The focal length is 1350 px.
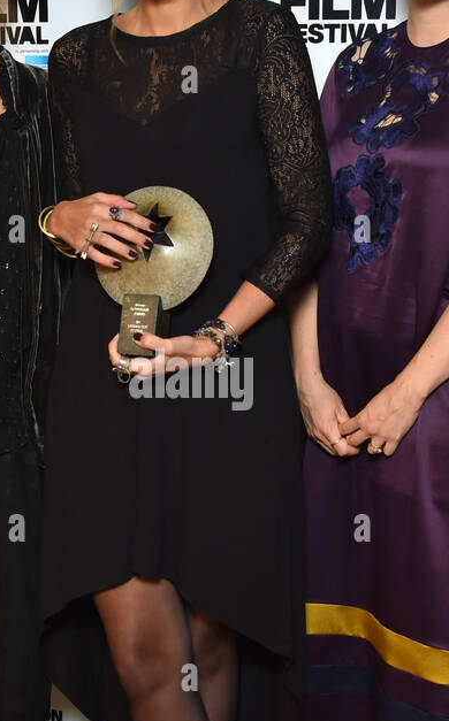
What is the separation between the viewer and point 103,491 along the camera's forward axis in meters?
2.30

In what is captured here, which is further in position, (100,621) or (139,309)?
(100,621)

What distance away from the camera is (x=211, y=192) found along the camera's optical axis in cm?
226

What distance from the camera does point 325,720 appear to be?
262 cm

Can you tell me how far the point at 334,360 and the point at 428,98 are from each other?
0.50 meters

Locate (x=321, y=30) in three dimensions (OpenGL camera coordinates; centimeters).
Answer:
(19, 66, -274)

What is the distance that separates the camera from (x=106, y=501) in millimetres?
2301

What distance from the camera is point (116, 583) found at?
230 cm

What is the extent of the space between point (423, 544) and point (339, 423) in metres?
0.27

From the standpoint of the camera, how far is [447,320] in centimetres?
230

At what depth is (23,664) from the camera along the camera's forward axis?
8.46 feet

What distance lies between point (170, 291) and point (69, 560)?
515mm

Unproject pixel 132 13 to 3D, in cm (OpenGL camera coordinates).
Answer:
(-16, 60, -238)

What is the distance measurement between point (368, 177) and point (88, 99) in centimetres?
50

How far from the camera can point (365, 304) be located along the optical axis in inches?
95.4

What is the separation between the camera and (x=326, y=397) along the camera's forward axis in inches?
97.7

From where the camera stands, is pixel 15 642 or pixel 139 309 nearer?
pixel 139 309

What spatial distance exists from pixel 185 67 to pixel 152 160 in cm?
16

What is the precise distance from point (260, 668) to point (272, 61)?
114 centimetres

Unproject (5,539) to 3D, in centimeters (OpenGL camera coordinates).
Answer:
(-42, -34, -254)
